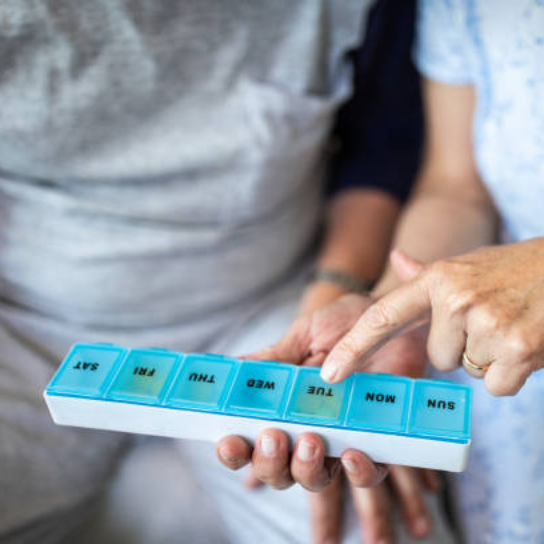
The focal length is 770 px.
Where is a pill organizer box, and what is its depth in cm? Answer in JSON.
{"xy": [260, 404], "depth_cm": 38.5}
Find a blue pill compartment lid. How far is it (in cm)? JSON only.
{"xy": [87, 370], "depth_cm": 39.6}
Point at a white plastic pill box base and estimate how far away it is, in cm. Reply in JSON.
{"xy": [252, 428], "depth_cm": 38.6}
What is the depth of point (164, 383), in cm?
39.1
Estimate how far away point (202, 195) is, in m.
0.51
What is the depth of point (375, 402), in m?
0.39
